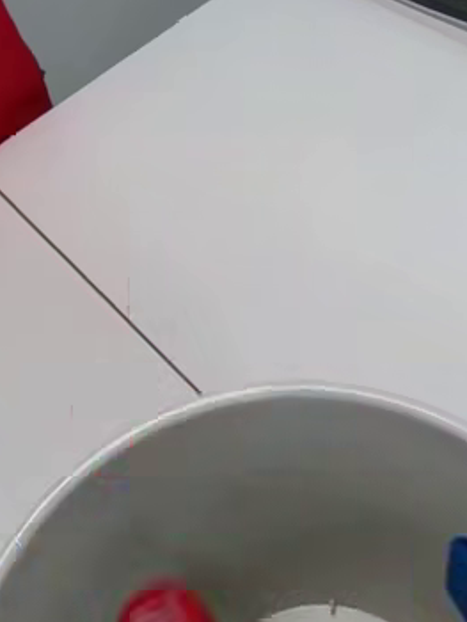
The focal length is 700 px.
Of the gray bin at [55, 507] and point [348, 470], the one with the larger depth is point [348, 470].
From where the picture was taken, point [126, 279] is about 57.6 cm away.
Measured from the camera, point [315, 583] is 36.2 cm away.
